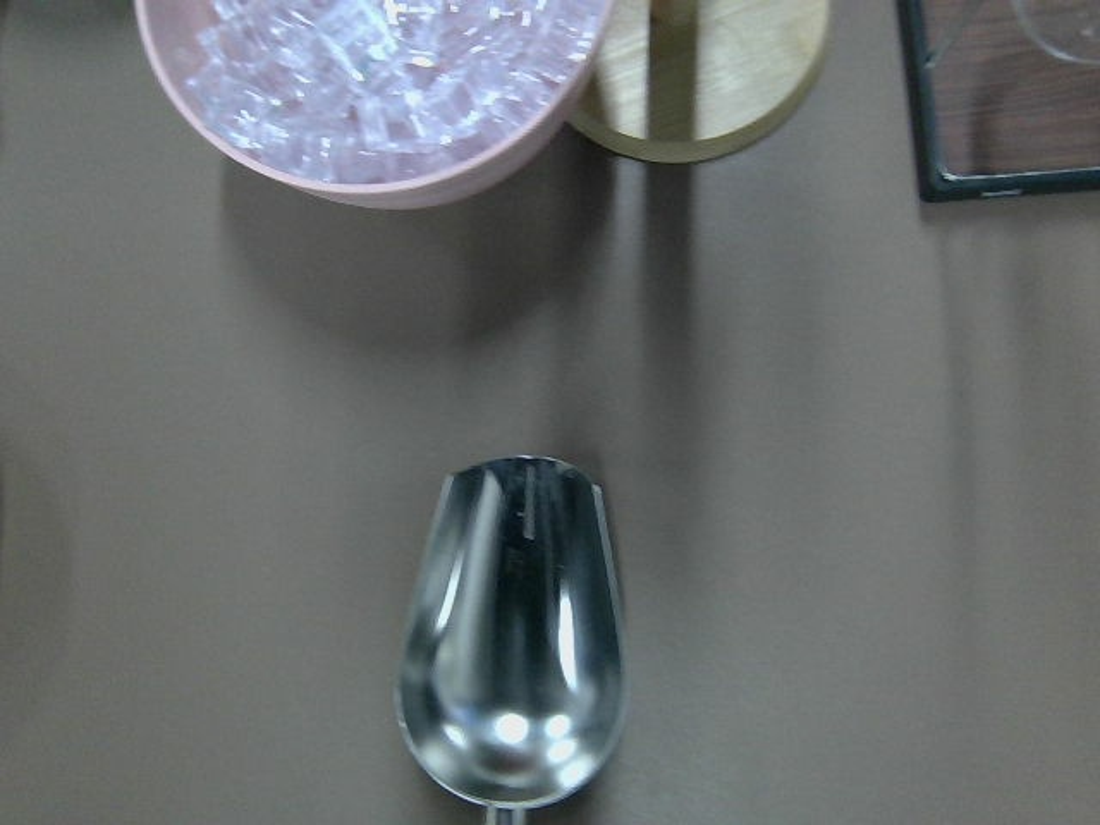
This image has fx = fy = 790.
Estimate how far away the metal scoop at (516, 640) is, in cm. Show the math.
Physical size ~ 9.5 cm
Edge pixels: (404, 640), (621, 640)
Size in the image = 621 - 404 = 217 px
Depth = focal length * physical size / size in the image = 790 * 9.5 / 217 = 34.6 cm
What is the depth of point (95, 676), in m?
0.391
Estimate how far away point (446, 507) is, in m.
0.359
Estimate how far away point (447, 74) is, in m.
0.344
